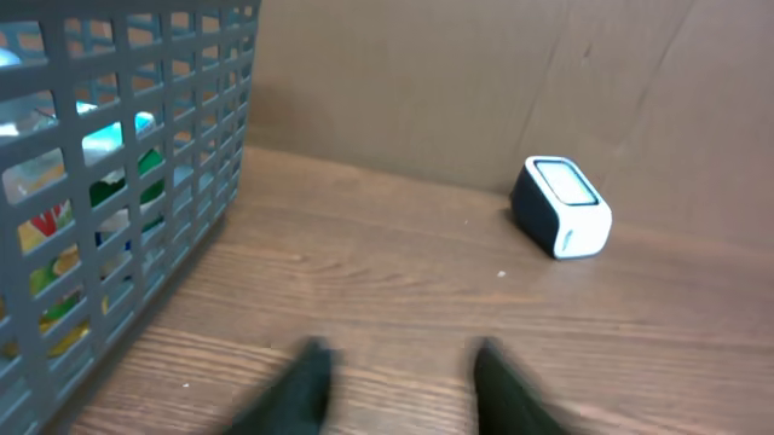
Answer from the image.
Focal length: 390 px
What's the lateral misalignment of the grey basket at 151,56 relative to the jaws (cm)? 11.6 cm left
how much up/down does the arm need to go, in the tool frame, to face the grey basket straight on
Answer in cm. 6.0 cm up
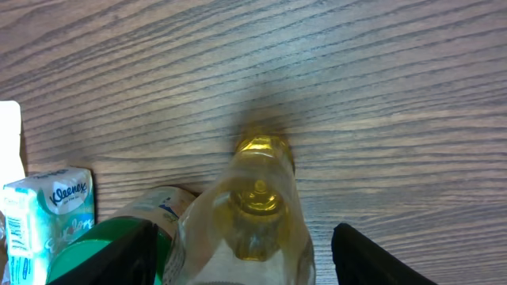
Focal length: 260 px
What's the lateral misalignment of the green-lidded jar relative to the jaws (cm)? 5.8 cm left
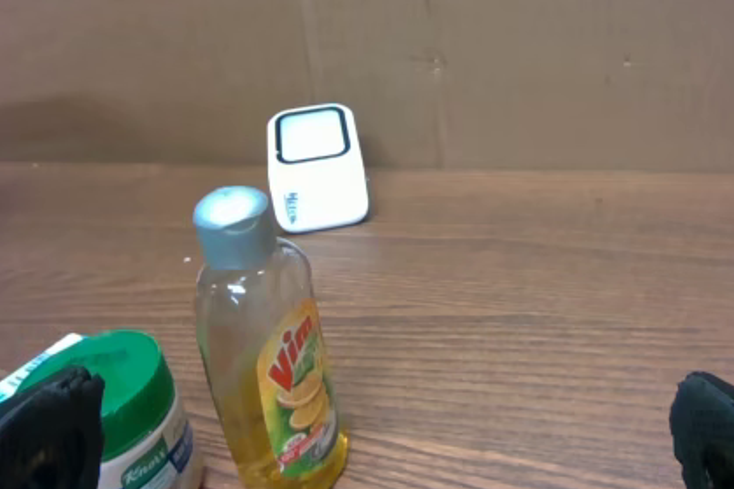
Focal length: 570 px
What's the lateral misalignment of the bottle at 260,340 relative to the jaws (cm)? 6.0 cm left
